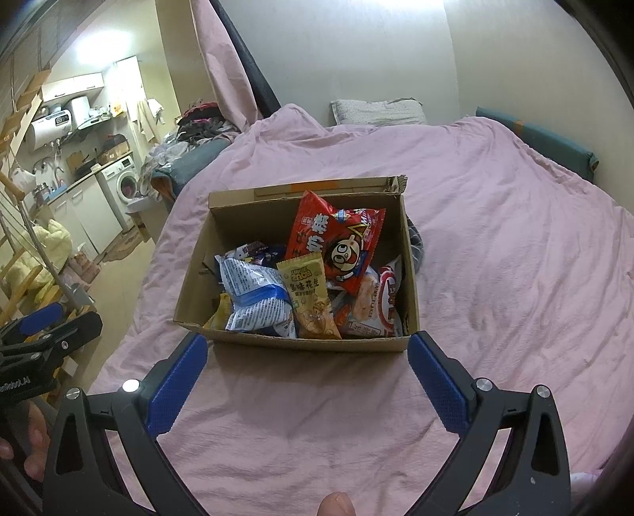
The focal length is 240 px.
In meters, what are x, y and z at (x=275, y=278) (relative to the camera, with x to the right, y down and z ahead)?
(-0.037, 0.017, 0.289)

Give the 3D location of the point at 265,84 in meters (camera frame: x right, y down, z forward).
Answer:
(-0.226, -0.978, 1.059)

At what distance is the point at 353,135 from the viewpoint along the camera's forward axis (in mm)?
997

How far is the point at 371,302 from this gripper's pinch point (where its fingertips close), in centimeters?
14.4

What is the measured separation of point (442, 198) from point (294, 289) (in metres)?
0.427

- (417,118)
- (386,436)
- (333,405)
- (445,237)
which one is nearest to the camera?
(386,436)

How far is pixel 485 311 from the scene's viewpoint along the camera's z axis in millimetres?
271

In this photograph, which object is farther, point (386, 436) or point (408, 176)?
point (408, 176)

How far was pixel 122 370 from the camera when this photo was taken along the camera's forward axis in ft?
0.924

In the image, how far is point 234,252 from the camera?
35.4cm

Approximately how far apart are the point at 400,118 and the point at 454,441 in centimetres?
159.1

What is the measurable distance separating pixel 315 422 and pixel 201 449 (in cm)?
13.8

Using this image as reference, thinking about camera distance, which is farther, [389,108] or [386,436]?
[389,108]

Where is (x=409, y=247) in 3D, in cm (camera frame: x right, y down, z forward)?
(10.8, -1.8, 24.3)

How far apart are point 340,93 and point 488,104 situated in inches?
38.94

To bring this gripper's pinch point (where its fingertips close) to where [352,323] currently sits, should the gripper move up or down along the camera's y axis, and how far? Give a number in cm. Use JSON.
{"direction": "down", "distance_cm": 2.9}

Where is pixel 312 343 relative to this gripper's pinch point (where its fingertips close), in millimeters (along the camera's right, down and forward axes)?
(4, 41, 103)

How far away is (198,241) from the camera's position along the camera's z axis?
317 millimetres

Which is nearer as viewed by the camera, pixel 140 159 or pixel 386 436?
pixel 386 436

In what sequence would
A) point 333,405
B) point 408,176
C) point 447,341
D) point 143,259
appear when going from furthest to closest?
point 143,259, point 408,176, point 447,341, point 333,405

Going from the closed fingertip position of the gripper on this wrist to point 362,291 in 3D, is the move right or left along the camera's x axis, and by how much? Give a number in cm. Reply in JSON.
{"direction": "right", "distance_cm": 6.0}

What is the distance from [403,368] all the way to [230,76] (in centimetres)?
130.6

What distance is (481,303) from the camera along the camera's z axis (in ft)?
0.922

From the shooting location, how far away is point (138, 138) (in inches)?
84.10

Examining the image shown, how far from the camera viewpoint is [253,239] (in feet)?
1.309

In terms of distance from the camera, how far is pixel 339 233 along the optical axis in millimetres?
272

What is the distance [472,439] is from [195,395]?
0.314m
